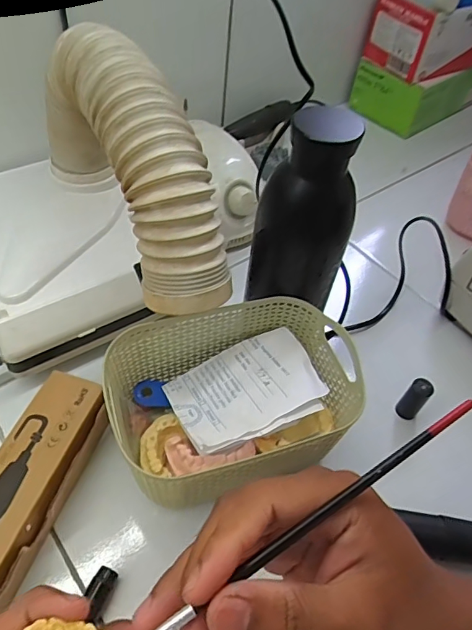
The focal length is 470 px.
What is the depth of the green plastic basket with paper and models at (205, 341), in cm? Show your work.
Endpoints: (111, 429), (360, 366)
Real size: about 19.1 cm
Apparent size = sqrt((360 - 111)^2 + (429 - 366)^2) = 257 px
Depth = focal length * real size / apparent size = 470 * 19.1 / 257 = 34.9 cm
